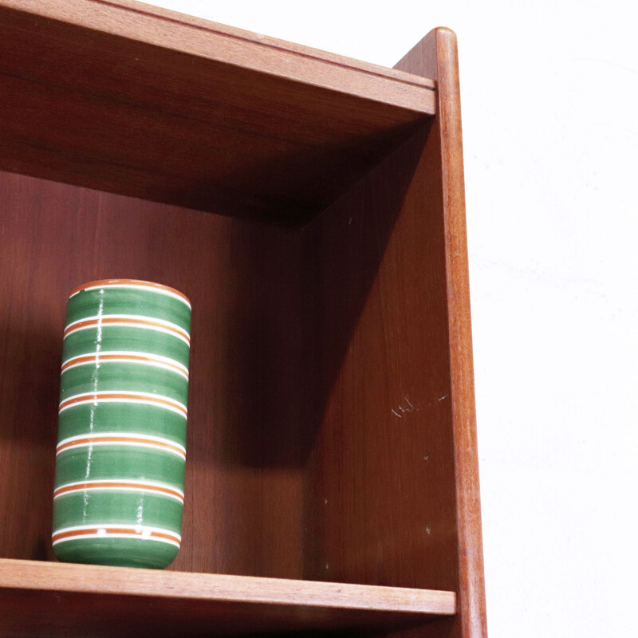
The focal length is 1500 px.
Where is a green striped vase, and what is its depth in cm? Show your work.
Location: (122, 425)
Endpoints: (115, 564), (129, 279)
Apparent size = sqrt((129 - 115)**2 + (564 - 279)**2) = 285 px
Real size ~ 20.5 cm
Depth = focal length * real size / apparent size = 1500 * 20.5 / 285 = 107.9 cm
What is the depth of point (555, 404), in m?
1.561
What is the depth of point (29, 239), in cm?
125.1
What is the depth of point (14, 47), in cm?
107.4
